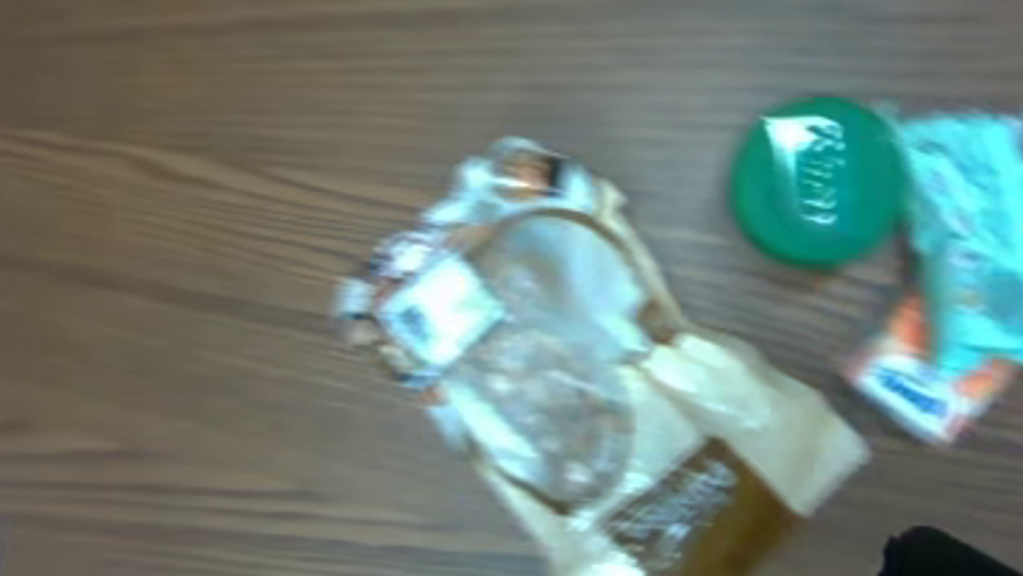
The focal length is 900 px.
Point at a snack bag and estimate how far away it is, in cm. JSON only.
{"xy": [654, 449], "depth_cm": 39.9}
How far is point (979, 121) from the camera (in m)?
0.391
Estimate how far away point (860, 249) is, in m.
0.340
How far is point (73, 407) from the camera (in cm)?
50.8
